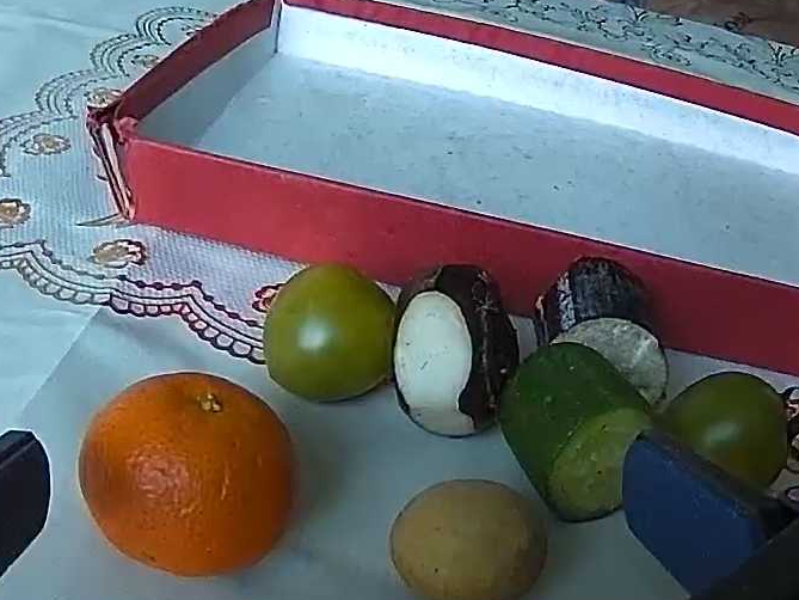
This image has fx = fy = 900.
A puck slides from the orange located at (185, 467) horizontally toward the left border of the image. Will it go over the image's central vertical line?
no

If this image were shown on a transparent display and viewed from its back, is the orange located at (185, 467) to the right or left of the cucumber chunk?
right

